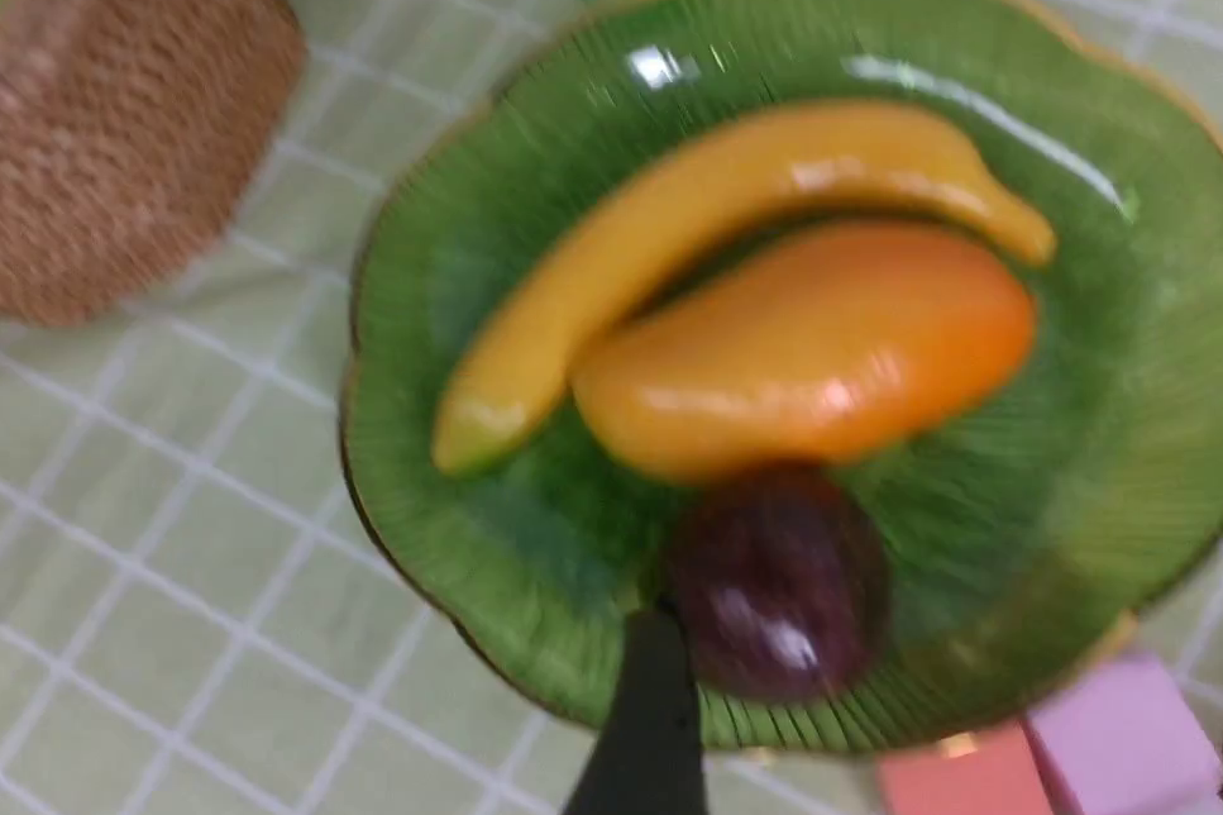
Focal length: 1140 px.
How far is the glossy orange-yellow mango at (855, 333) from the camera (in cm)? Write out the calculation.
Real span ≈ 11.9 cm
Edge pixels: (599, 441), (1007, 270)
Span in the image = √((1007 − 599)² + (441 − 270)²) = 442 px
Depth = focal length × real span ÷ span in the image = 1140 × 11.9 ÷ 442 = 30.7 cm
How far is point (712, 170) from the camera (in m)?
0.339
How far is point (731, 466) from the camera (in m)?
0.307
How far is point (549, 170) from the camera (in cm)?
36.0
